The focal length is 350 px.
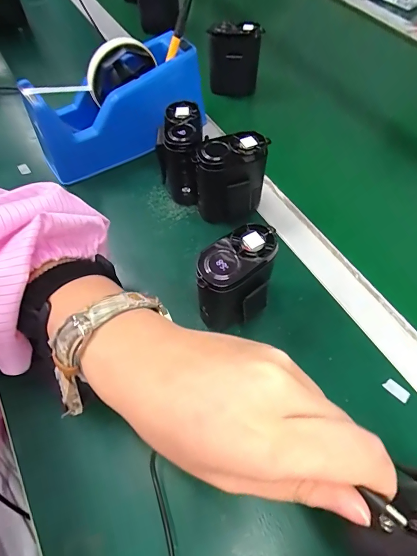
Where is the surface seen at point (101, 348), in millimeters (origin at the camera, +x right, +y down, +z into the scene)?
(-54, 36, 176)

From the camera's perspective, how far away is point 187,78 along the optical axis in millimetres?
422

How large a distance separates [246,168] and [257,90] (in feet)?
0.97

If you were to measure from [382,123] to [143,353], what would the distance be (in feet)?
2.79

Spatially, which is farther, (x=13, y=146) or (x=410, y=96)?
(x=410, y=96)

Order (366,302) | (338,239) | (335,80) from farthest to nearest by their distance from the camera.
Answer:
1. (338,239)
2. (335,80)
3. (366,302)

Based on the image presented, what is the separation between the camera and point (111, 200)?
1.307 feet

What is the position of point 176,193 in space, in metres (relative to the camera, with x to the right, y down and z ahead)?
(-0.036, -0.093, 0.384)

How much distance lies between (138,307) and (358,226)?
853 mm

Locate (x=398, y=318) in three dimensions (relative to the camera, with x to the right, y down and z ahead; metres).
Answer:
(0.176, 0.038, 0.322)

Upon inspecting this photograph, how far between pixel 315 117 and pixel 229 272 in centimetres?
58.1

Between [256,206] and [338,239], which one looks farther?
[338,239]

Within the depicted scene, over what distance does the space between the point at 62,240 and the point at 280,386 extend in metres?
0.18

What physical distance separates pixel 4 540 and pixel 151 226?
0.31 metres

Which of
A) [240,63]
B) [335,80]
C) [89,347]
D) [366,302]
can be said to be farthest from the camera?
[335,80]

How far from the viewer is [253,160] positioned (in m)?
0.32

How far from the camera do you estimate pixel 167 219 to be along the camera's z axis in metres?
0.38

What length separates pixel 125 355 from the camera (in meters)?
0.17

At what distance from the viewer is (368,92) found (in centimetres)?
73.0

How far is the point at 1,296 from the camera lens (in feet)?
0.67

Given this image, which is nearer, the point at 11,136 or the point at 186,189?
the point at 186,189

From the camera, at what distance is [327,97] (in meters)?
0.69

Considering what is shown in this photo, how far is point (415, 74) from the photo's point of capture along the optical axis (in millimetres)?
725
